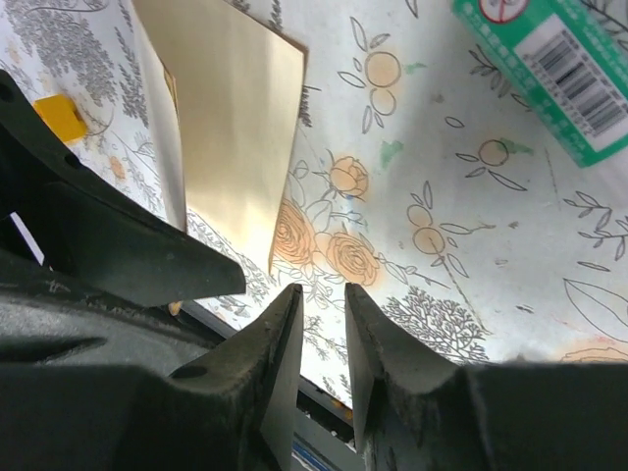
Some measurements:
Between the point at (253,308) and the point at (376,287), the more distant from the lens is the point at (253,308).
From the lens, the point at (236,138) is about 200 mm away.
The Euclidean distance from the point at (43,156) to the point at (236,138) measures 78 mm.
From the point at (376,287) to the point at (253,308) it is 116 mm.
